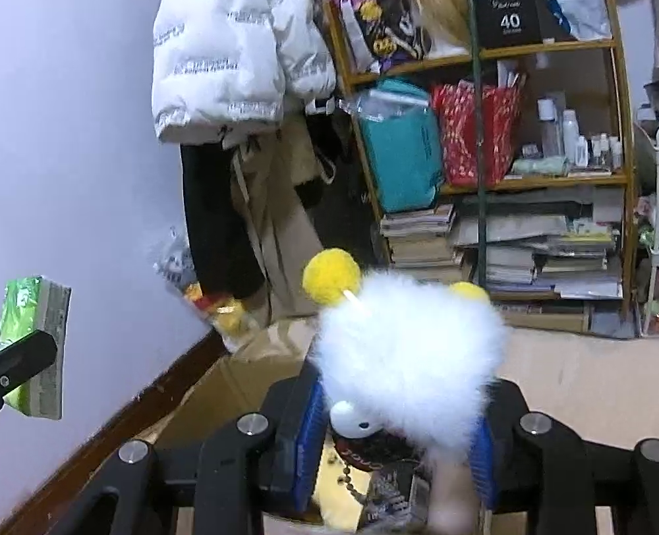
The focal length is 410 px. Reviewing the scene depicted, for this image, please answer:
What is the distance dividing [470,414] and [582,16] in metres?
0.934

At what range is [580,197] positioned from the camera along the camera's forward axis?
0.874m

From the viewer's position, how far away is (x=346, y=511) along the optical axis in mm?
249

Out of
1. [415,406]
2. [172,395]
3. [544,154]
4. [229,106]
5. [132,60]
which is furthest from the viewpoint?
[172,395]

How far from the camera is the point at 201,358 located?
133.4 cm

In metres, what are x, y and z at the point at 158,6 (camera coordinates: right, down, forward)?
(-0.615, -0.848, 1.073)

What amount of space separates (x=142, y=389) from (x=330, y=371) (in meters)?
1.287

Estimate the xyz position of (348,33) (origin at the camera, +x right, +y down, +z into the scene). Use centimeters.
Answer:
(2.9, -56.8, 87.7)

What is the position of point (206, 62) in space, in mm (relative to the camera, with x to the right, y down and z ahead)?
(-259, -398, 714)

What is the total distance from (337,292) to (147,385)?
129.1 cm

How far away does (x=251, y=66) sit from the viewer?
0.737 m

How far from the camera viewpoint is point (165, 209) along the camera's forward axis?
1.197 metres

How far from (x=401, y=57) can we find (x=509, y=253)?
22.80 inches

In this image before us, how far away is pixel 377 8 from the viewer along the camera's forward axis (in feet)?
2.667

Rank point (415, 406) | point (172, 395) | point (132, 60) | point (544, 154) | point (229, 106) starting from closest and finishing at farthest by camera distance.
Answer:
point (415, 406)
point (229, 106)
point (544, 154)
point (132, 60)
point (172, 395)

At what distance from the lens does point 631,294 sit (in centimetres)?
87.6

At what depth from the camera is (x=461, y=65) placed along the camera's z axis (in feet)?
2.759

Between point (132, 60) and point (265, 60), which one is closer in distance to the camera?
point (265, 60)

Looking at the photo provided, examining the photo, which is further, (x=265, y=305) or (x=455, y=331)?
(x=265, y=305)

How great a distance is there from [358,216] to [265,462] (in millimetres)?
1138

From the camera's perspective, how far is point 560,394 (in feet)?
1.115

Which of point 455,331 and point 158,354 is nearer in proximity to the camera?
point 455,331

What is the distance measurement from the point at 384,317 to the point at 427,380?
0.75 inches
